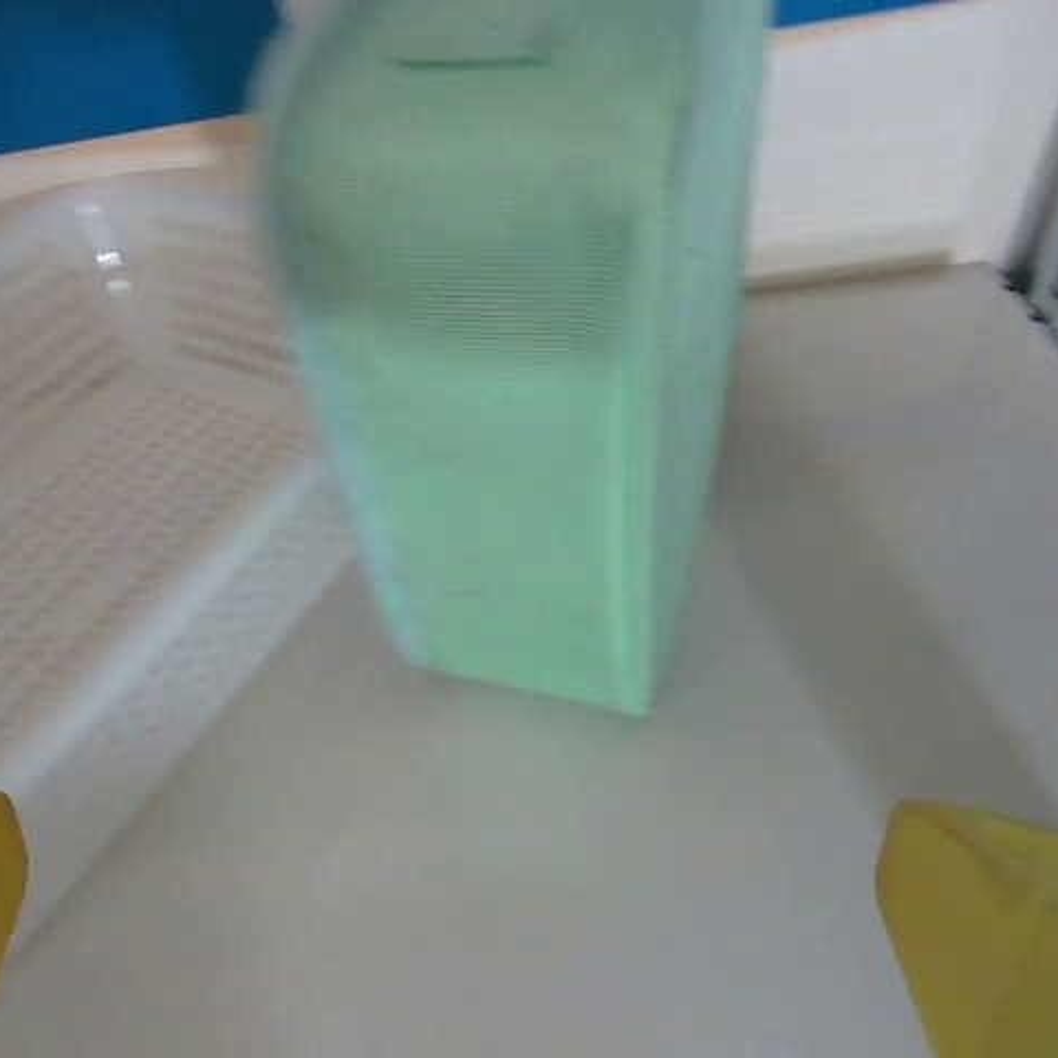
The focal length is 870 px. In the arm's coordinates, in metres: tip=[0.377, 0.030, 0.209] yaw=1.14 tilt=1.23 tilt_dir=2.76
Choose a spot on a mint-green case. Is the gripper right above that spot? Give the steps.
Mint-green case: at (505, 199)
Spot straight below the gripper: below the image
Offset right in the image ≈ 0.011 m
Offset up in the image ≈ 0.123 m
Image right, in the arm's axes = (cos(yaw), sin(yaw)) = (cos(1.14), sin(1.14)) = (0.418, 0.909)
Image up, in the arm's axes = (-sin(yaw), cos(yaw)) = (-0.909, 0.418)
Move = offset right × image right + offset up × image up = 0.011 × (0.418, 0.909) + 0.123 × (-0.909, 0.418) = (-0.107, 0.061) m
Target = tip + move = (0.377, 0.030) + (-0.107, 0.061) = (0.270, 0.091) m
Distance to move = √((-0.107)² + 0.061²) = 0.123 m
Lined up (within 0.02 m)? 0.123 ≥ 0.02, so no
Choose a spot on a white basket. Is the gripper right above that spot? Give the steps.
White basket: at (40, 519)
Spot straight below the gripper: below the image
Offset right in the image ≈ -0.232 m
Offset up in the image ≈ 0.254 m
Image right, in the arm's axes = (cos(yaw), sin(yaw)) = (cos(1.14), sin(1.14)) = (0.418, 0.909)
Image up, in the arm's axes = (-sin(yaw), cos(yaw)) = (-0.909, 0.418)
Move = offset right × image right + offset up × image up = -0.232 × (0.418, 0.909) + 0.254 × (-0.909, 0.418) = (-0.328, -0.105) m
Target = tip + move = (0.377, 0.030) + (-0.328, -0.105) = (0.049, -0.075) m
Distance to move = √((-0.328)² + (-0.105)²) = 0.344 m
Lined up (within 0.02 m)? 0.344 ≥ 0.02, so no
